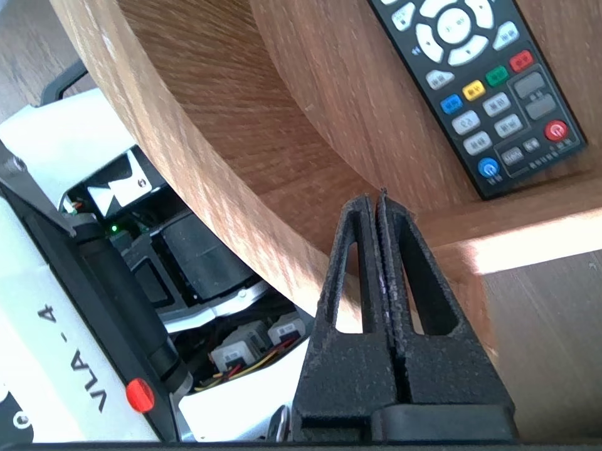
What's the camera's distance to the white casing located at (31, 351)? 209 mm
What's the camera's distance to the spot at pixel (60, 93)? 628 mm
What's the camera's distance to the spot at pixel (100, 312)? 271 mm
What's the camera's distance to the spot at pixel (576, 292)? 592 mm
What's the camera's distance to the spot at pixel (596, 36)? 150 mm
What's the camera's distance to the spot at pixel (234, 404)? 487 mm
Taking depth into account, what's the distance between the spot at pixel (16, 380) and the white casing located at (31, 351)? 14 mm
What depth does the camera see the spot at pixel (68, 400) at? 216 mm
